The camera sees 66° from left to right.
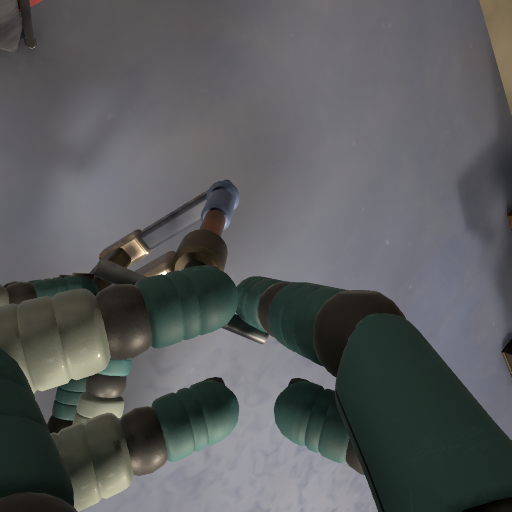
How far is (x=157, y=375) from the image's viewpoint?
42.1 centimetres

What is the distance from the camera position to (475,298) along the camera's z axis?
659 mm

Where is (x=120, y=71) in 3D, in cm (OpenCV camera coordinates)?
(-12.2, -16.6, 35.3)

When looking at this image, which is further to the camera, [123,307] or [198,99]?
[198,99]

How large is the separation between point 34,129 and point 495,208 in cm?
65.7

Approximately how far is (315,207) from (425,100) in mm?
223

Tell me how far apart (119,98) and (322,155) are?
0.234 m

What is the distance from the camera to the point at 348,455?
0.097 metres

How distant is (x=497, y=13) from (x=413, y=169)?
11.47 inches

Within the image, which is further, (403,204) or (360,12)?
(403,204)

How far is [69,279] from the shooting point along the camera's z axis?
15.1 cm

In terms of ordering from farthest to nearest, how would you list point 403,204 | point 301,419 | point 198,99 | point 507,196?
point 507,196
point 403,204
point 198,99
point 301,419

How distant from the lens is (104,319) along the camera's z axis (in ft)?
0.254

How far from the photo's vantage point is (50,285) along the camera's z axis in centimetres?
14.6

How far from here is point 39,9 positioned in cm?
31.8

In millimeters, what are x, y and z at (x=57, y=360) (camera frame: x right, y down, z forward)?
(-36, 19, 72)

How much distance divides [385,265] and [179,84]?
1.166 feet

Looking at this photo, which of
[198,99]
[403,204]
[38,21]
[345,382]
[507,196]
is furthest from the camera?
[507,196]

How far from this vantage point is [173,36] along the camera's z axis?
0.368m

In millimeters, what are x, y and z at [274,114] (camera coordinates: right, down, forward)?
(20, -155, 430)

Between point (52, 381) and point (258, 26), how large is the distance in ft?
1.389

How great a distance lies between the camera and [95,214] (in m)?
0.365
